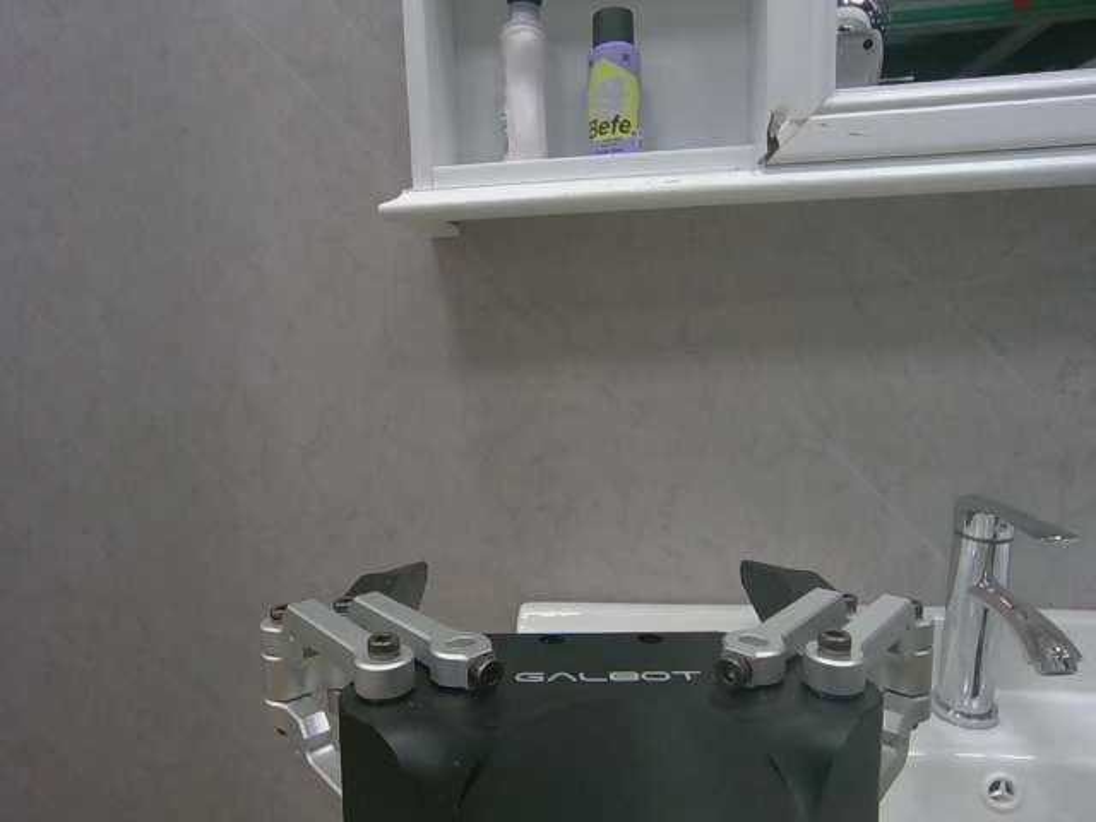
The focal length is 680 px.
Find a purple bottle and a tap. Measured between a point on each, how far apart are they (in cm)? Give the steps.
Purple bottle: at (613, 59), depth: about 53.9 cm
Tap: at (964, 694), depth: about 56.4 cm
Difference in the image plane: about 60.2 cm
Depth difference = 56.4 - 53.9 = 2.5 cm
Distance = sqrt(difference in the image plane^2 + depth difference^2) = sqrt(60.2^2 + 2.5^2) = 60.3 cm
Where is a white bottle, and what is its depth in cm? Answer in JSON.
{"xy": [523, 38], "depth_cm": 55.5}
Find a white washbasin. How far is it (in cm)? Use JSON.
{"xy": [1030, 769], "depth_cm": 52.4}
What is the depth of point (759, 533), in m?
0.648
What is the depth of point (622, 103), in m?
0.541
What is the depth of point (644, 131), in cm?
60.8
